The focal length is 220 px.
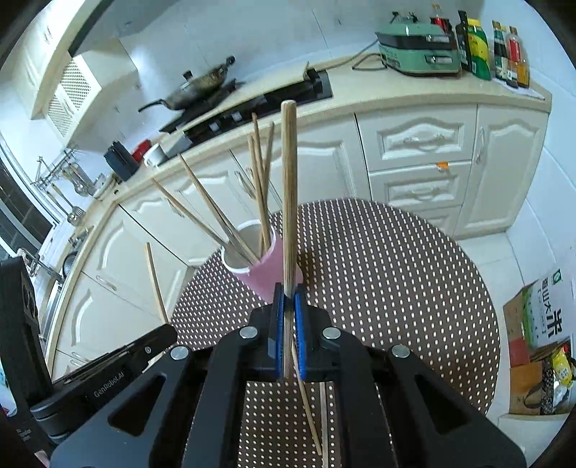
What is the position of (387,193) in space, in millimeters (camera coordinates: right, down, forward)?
(355, -148, 725)

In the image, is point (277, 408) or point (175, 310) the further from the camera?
point (175, 310)

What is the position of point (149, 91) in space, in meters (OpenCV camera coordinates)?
(-0.838, -0.864, 0.940)

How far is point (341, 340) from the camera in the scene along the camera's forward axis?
72 millimetres

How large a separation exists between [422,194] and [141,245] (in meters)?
1.391

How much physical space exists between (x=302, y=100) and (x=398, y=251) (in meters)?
0.534

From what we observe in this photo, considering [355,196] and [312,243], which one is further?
[355,196]

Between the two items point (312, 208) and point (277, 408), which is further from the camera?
point (312, 208)

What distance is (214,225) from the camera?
1002 mm

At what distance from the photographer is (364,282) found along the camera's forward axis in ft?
0.980

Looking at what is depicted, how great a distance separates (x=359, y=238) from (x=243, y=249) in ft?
0.600

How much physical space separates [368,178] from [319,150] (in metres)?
0.194

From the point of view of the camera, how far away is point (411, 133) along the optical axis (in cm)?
52.4

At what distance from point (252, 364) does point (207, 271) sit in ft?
1.302

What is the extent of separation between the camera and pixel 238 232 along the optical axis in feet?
0.996

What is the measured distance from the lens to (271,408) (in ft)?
0.755

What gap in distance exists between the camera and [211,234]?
27.8 cm

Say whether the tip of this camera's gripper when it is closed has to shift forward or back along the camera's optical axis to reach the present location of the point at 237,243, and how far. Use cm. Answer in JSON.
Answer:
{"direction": "forward", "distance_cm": 17.1}

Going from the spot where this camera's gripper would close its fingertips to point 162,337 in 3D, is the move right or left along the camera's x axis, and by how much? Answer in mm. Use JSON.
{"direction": "left", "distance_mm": 98}

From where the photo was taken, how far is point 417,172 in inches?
24.69

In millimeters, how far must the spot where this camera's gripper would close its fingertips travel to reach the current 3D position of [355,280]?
204

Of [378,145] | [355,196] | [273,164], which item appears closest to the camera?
[378,145]

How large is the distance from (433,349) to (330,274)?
189 mm

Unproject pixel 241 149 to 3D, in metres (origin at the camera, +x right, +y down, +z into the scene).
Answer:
(-0.144, -0.269, 0.653)

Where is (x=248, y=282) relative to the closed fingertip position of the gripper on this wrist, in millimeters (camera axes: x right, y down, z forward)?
(-50, 24, 147)

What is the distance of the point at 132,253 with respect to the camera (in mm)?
1001

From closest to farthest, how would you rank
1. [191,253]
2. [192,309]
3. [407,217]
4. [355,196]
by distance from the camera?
[407,217] → [192,309] → [355,196] → [191,253]
